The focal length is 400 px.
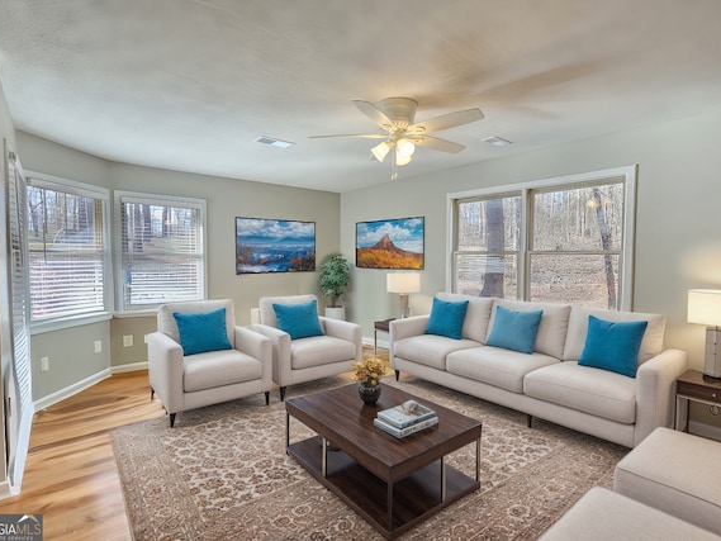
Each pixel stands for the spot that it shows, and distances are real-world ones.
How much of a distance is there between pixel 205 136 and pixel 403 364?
3023 millimetres

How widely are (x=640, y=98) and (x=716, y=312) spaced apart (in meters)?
1.59

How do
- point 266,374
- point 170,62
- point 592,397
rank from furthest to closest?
point 266,374, point 592,397, point 170,62

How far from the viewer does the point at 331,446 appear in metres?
2.77

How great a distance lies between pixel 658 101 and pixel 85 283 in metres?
5.51

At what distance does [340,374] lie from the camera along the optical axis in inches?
175

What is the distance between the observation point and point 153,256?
503 centimetres

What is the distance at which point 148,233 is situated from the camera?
196 inches

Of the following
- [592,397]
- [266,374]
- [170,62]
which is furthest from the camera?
[266,374]

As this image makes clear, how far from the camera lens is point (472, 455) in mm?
2771

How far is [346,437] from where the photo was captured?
2226 millimetres

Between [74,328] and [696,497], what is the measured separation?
4.99 m

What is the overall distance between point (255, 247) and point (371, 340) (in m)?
2.27

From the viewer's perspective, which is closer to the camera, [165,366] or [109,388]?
[165,366]

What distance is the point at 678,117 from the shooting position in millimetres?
3155

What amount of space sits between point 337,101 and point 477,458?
2.53 meters

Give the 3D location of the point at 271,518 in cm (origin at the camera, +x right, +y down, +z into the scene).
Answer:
(-47, 133, 213)

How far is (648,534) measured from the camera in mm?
1378

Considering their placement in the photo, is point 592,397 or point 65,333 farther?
point 65,333

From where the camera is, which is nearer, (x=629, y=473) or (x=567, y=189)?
(x=629, y=473)

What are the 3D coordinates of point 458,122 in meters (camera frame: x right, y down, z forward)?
(0.65, -0.98, 2.62)

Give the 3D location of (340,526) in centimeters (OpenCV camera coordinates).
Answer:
(-10, 133, 207)

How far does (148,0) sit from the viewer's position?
176 cm
